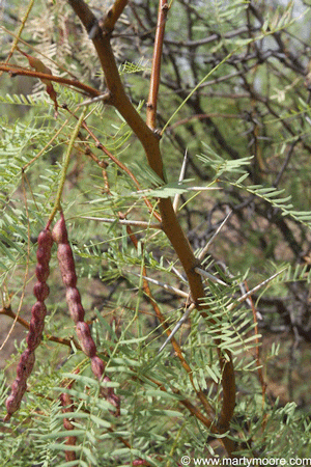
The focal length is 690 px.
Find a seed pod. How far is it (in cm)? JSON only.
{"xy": [79, 308], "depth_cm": 37.1}
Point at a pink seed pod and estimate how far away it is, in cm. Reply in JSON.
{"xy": [33, 324], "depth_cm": 37.9}
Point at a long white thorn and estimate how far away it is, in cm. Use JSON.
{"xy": [162, 284], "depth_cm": 46.7}
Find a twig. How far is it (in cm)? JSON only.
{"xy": [65, 166], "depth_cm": 36.4}
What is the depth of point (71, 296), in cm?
36.9
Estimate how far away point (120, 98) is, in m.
0.37
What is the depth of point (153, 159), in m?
0.40
